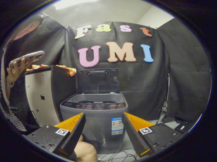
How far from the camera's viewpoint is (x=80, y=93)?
59.1 cm

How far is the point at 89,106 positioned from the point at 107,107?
0.088 m

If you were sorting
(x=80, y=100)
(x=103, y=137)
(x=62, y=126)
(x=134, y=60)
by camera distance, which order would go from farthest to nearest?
(x=134, y=60) → (x=80, y=100) → (x=103, y=137) → (x=62, y=126)

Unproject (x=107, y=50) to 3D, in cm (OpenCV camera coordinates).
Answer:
(-0.6, -40.9, 79.5)

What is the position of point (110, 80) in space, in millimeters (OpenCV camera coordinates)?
(17, -3, 589)

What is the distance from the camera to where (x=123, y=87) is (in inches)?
32.56

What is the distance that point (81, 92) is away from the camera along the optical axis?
591 mm

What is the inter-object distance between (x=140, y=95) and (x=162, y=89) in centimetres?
37.9

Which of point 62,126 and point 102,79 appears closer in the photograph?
point 62,126

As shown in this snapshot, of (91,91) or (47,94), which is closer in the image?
(47,94)

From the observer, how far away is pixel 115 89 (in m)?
0.586

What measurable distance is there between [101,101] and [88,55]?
24.83 inches

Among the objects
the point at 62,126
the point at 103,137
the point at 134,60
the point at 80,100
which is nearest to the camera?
the point at 62,126

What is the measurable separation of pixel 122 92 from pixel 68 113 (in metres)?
0.642

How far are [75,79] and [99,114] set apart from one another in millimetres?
452

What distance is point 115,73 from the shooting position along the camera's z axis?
0.591m

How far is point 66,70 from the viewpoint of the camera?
1.494 ft

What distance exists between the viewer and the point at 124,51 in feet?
2.577

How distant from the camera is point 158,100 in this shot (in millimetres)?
841

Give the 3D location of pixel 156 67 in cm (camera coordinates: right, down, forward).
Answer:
(63.1, -21.4, 80.7)

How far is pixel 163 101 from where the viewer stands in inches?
33.51

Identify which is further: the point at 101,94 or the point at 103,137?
the point at 101,94

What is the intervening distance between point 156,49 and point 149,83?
577 mm
